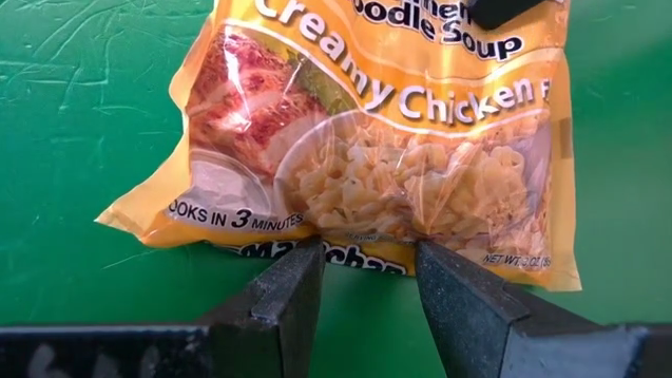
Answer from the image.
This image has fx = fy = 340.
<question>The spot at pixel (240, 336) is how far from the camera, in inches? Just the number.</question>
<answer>1.7</answer>
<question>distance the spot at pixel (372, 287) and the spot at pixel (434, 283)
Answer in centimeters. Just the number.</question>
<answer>2.3</answer>
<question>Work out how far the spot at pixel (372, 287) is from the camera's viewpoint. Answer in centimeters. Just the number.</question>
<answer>10.5</answer>
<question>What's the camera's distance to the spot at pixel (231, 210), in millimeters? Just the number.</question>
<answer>85</answer>
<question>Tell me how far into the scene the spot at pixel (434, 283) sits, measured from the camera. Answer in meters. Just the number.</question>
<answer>0.087</answer>
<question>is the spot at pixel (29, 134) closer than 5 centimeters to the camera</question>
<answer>No</answer>
